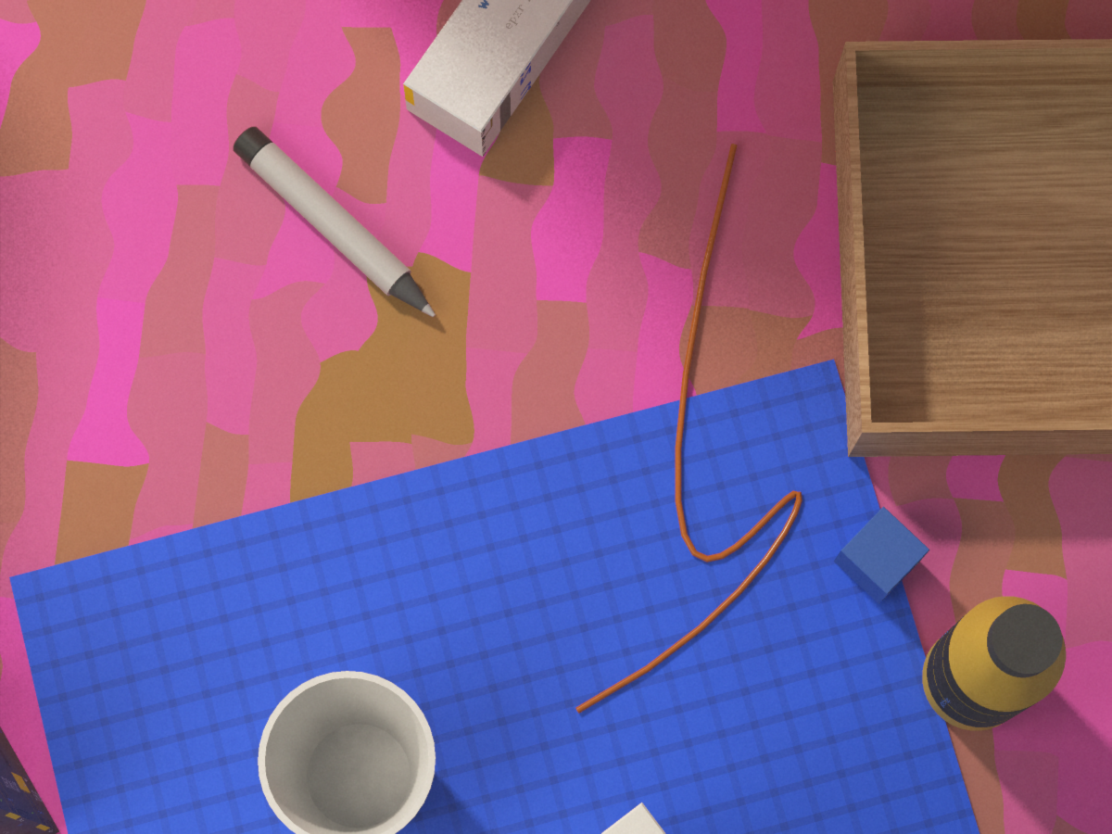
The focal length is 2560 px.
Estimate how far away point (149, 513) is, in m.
1.235
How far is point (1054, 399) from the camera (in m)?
1.247
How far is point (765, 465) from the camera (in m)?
1.241
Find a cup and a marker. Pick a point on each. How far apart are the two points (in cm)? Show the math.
Cup: at (347, 756), depth ~ 120.3 cm
Marker: at (329, 218), depth ~ 125.2 cm
Gap in the image plane ~ 25.7 cm
Depth gap = 125.2 - 120.3 = 4.9 cm
Total distance = sqrt(gap in the image plane**2 + depth gap**2) = sqrt(25.7**2 + 4.9**2) = 26.2 cm
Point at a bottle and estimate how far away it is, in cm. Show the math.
Location: (994, 663)
Opposite edges: (960, 619), (1027, 707)
Span in the image = sqrt((1027 - 960)**2 + (707 - 619)**2) = 111 px
Physical span ~ 4.8 cm
Depth = focal length * physical span / span in the image = 2560 * 4.8 / 111 = 110.7 cm
